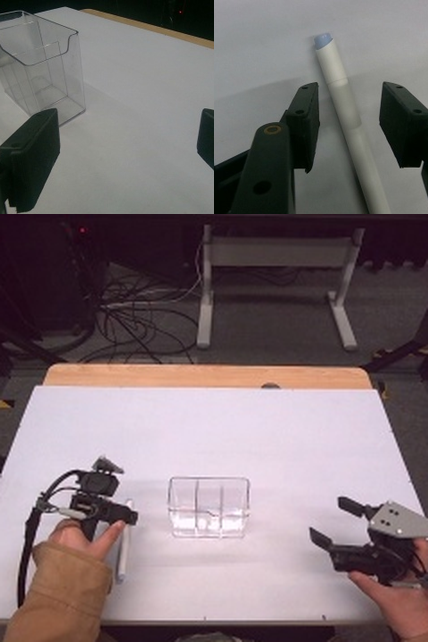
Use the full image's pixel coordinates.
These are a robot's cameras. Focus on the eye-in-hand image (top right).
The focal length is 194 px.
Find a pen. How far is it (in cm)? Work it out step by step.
Position in the image: (344, 110)
Opposite edges: (341, 128), (361, 122)
Size in the image = √((361 − 341)² + (128 − 122)²) = 21 px
Physical size ≈ 1.3 cm
Depth = focal length × physical size ÷ size in the image = 194 × 1.3 ÷ 21 = 12.0 cm
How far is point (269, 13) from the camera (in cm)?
12.0
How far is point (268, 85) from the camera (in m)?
0.120
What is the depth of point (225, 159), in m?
0.116
